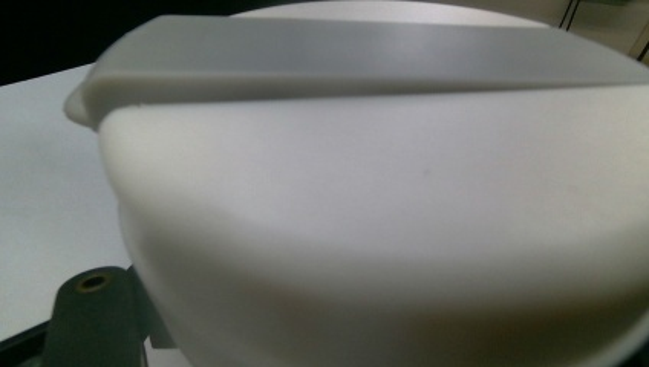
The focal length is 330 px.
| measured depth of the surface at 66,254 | 16 cm |
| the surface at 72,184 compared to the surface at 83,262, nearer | the surface at 83,262 |
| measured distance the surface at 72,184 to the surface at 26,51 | 36 cm |
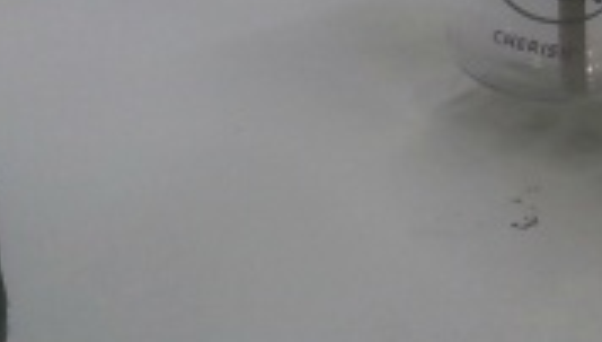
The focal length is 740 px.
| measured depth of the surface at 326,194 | 26 cm |
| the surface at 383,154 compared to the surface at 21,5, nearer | the surface at 383,154 |
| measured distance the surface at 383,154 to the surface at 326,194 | 4 cm |
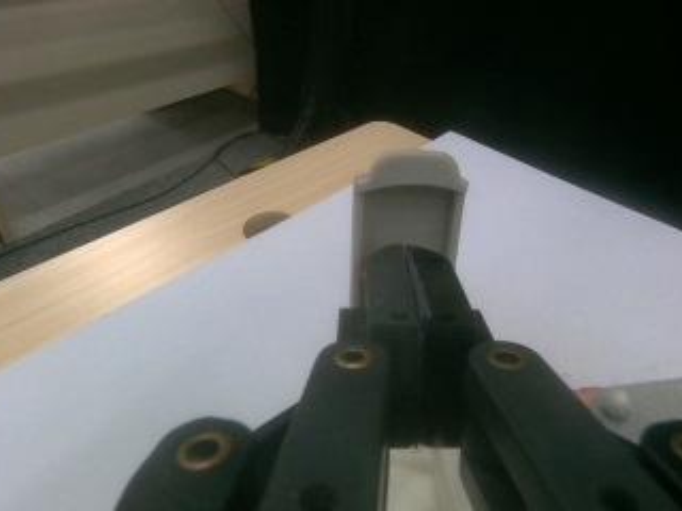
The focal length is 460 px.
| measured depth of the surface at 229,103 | 203 cm |
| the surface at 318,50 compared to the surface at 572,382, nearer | the surface at 572,382 |
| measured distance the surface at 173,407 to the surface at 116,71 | 135 cm |
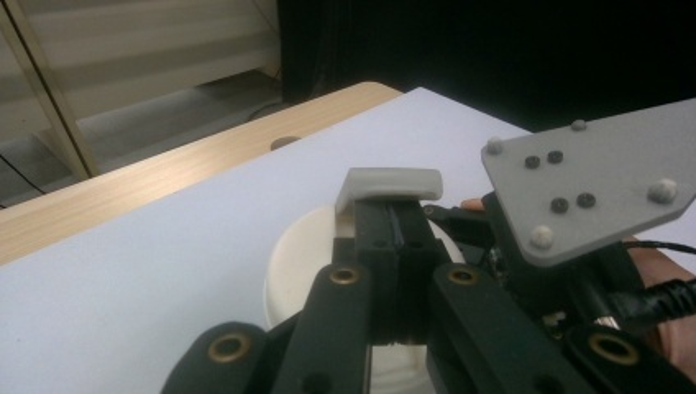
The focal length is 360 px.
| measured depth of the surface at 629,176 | 10 cm |
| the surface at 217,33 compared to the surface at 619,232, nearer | the surface at 619,232 |
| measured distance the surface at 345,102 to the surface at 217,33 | 116 cm |
